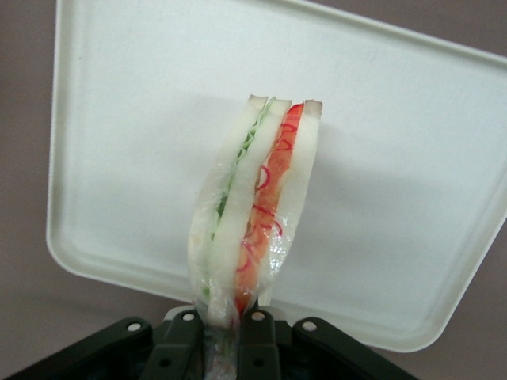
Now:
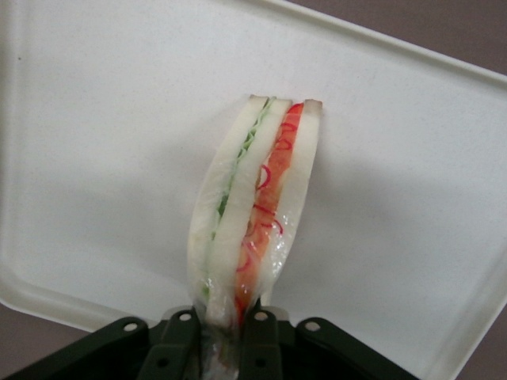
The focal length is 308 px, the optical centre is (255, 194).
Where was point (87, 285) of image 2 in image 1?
[137, 251]
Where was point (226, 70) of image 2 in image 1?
[252, 59]
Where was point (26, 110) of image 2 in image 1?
[85, 101]
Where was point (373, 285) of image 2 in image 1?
[381, 235]
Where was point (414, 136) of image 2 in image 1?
[410, 106]
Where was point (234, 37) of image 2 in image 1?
[259, 31]
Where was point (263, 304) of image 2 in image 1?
on the gripper
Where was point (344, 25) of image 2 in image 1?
[349, 17]
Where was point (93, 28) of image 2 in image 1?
[141, 29]
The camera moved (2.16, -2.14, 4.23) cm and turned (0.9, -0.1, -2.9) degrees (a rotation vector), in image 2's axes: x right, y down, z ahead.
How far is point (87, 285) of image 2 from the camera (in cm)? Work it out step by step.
Same point in image 1: (137, 251)
Lens distortion: small
Without the rotation = (137, 251) rotated by (-0.9, 0.1, 2.9) degrees = (134, 250)
Disparity in x = 134 - 87 = 47 px
Pixels from centre = 134 - 255 = -121 px
Depth = (focal length × move right - pixels from centre × move ahead) / disparity = (308 × 2.16 - (-121) × 4.23) / 47 = (665.28 - (-511.83)) / 47 = 1177.11 / 47 = 25.0 cm
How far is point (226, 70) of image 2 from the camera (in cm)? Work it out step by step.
Same point in image 1: (252, 59)
Lens distortion: small
Without the rotation = (252, 59) rotated by (-0.9, 0.1, 2.9) degrees = (259, 65)
Disparity in x = 259 - 226 = 33 px
Pixels from centre = 259 - 255 = 4 px
Depth = (focal length × move right - pixels from centre × move ahead) / disparity = (308 × 2.16 - 4 × 4.23) / 33 = (665.28 - 16.92) / 33 = 648.36 / 33 = 19.6 cm
